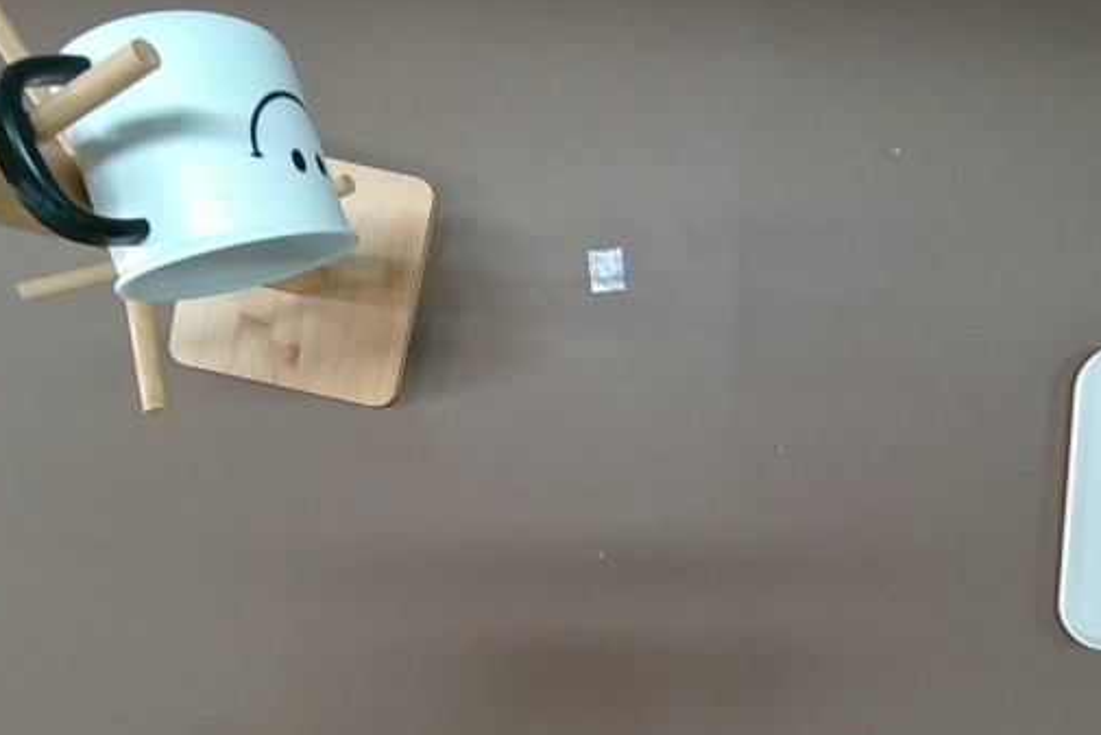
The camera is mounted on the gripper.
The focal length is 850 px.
For the mug at (206,171), the width is 0.105 m.
